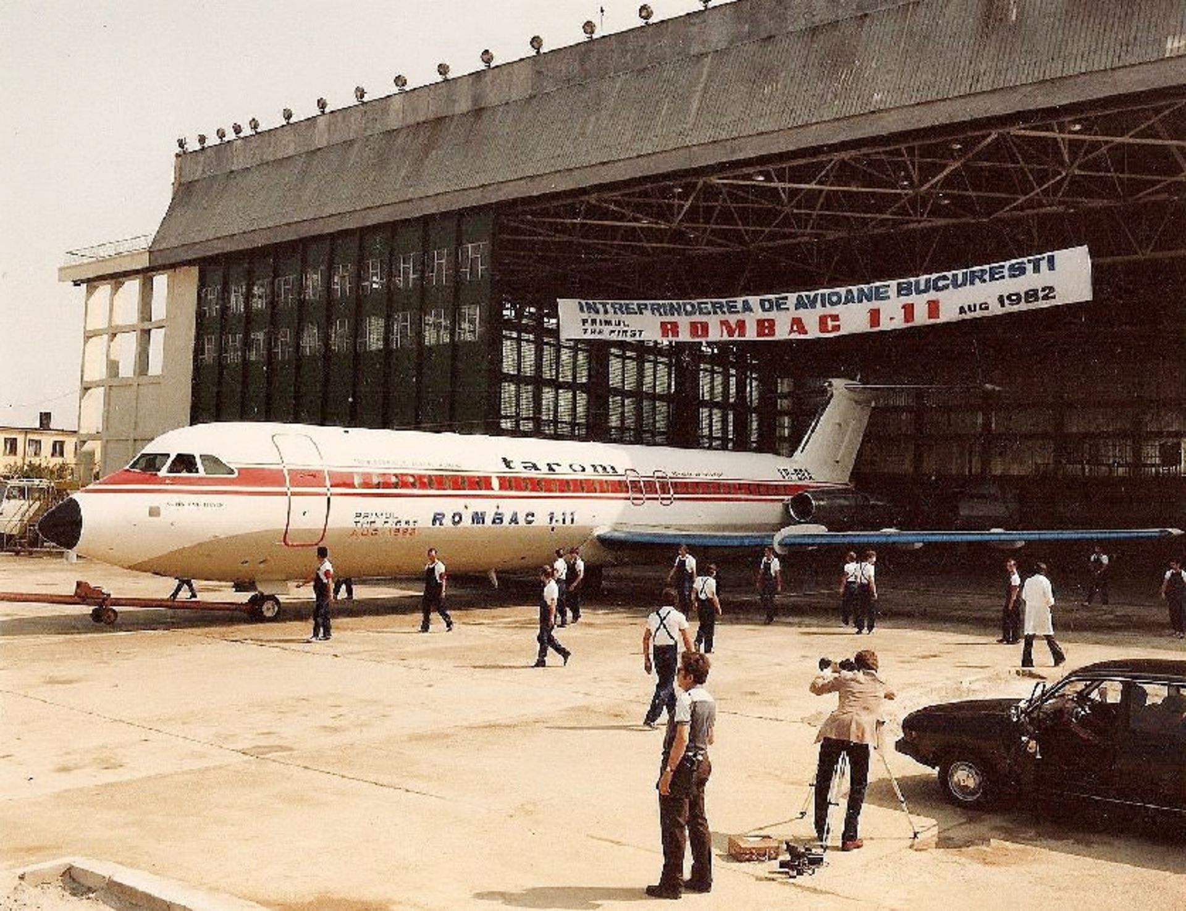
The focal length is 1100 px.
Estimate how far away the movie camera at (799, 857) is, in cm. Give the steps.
Opposite edges: (778, 861), (825, 861)
Actual size ~ 33.8 cm
Size in pixels = 825 - 778 = 47 px
Distance = focal length * actual size / size in pixels = 1100 * 33.8 / 47 = 791.1 cm
